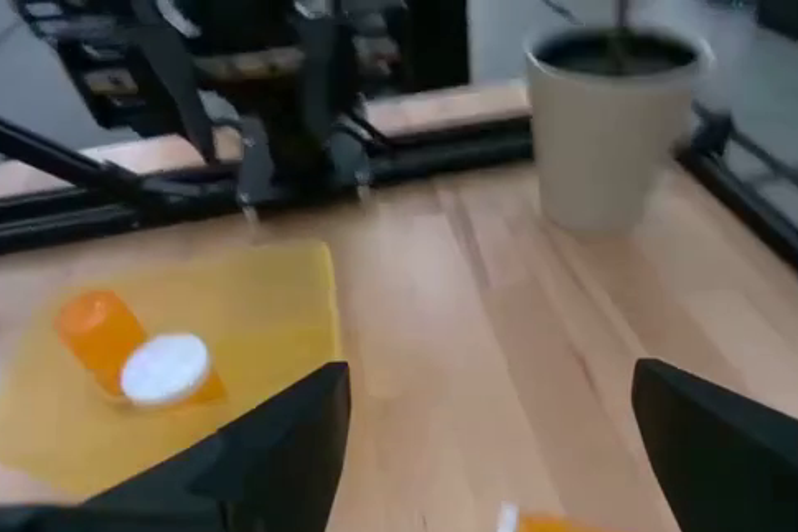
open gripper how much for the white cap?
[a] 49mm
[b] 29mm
a
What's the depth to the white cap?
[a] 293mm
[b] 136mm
a
